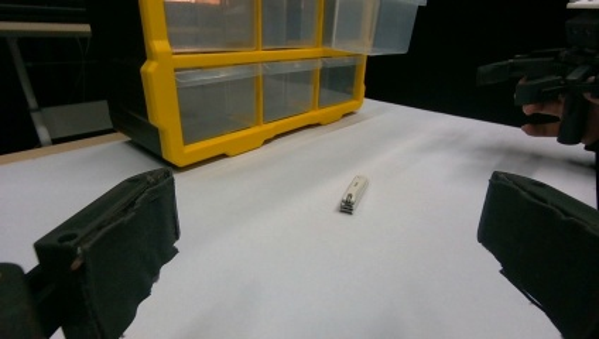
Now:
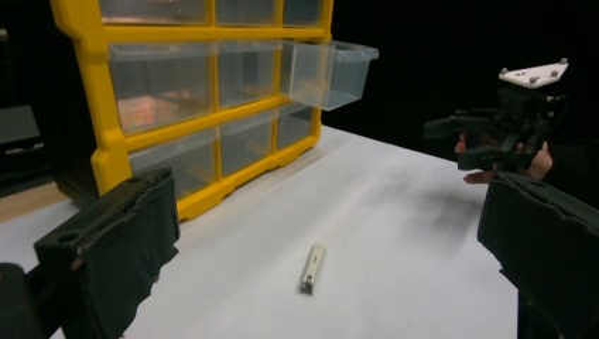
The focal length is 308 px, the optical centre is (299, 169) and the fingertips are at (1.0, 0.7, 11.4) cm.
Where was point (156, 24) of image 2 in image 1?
out of view
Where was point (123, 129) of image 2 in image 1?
[171, 44]
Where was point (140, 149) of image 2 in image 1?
[186, 68]
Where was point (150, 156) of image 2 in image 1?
[195, 77]
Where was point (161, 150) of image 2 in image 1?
[205, 74]
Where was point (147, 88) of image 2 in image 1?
[195, 17]
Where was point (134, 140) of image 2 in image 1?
[181, 58]
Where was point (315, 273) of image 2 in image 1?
[356, 195]
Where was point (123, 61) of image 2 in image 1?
out of view
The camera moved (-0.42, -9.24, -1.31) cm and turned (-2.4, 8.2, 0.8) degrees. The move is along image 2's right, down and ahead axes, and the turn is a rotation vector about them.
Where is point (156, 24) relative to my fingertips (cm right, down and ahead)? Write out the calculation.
In image 1: out of view, so can't triangulate
Depth by eye ≈ 28.2 cm
Right of the camera ≈ -13.3 cm
Down from the camera ≈ -13.5 cm
Offset = (right, down, depth) - fingertips = (-13.3, -13.5, 28.2) - (1.0, 0.7, 11.4) = (-14.3, -14.2, 16.8) cm
Would the fingertips close on that exact spot? no
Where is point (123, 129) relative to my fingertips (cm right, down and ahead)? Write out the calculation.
In image 1: (171, 44)
Lens distortion: small
Without the rotation = (171, 44) rotated by (2.4, -8.2, -0.8) degrees = (110, 21)
Parallax in y = 21 - 129 = -108 px
Pixels from centre = 21 - 169 = -148 px
Depth = (focal length · move down - pixels from centre · move ahead) / parallax = (308 · (-9.24) - (-148) · (-1.31)) / (-108) = (-2845.92 - 193.88) / (-108) = -3039.8 / (-108) = 28.1 cm
Right of the camera ≈ -16.2 cm
Down from the camera ≈ -3.7 cm
Offset = (right, down, depth) - fingertips = (-16.2, -3.7, 28.1) - (1.0, 0.7, 11.4) = (-17.2, -4.4, 16.7) cm
Would the fingertips close on that exact spot? no
